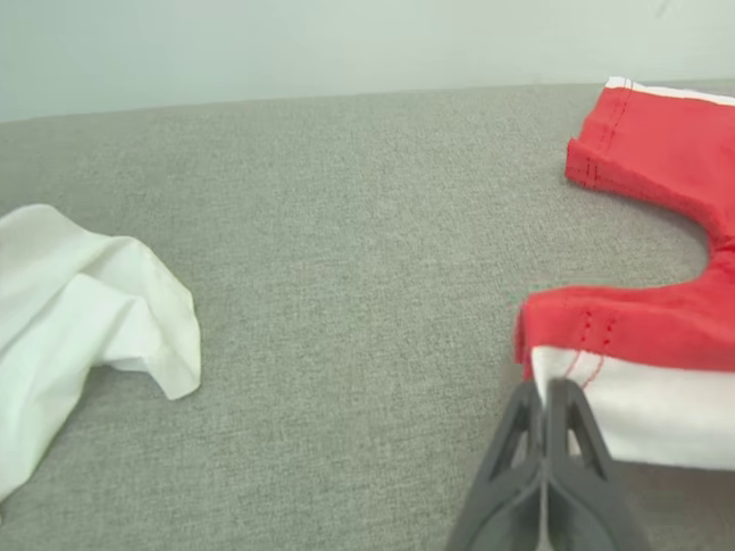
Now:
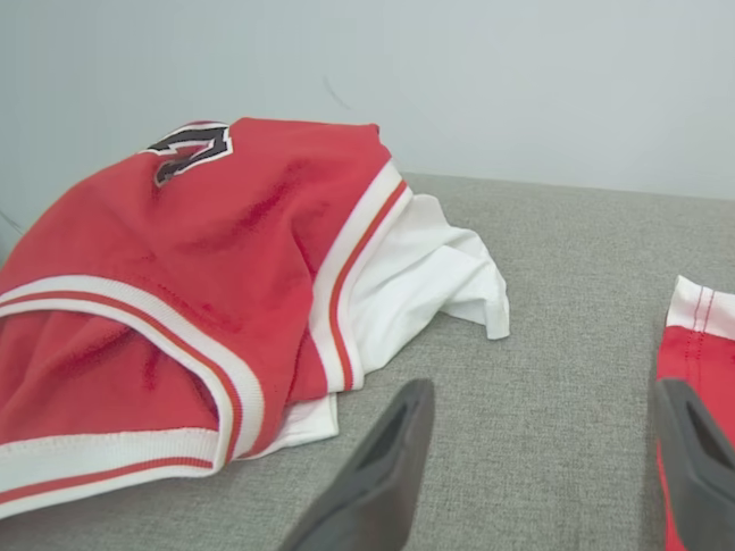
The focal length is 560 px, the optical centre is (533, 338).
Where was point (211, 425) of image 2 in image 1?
out of view
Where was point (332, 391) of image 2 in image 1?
out of view
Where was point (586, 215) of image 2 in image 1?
[313, 152]
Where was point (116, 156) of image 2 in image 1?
out of view
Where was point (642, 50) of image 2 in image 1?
out of view
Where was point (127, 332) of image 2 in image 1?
out of view
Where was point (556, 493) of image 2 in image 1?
out of view
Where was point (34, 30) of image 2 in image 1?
out of view
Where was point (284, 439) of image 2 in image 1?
out of view
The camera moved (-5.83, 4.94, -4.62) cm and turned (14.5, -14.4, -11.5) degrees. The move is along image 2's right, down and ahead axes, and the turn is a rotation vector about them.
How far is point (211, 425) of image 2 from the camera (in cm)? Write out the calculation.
Match in image 1: out of view, so can't triangulate
Estimated depth ≈ 18.8 cm
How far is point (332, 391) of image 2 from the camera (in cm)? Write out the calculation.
Match in image 1: out of view, so can't triangulate
Estimated depth ≈ 21.7 cm
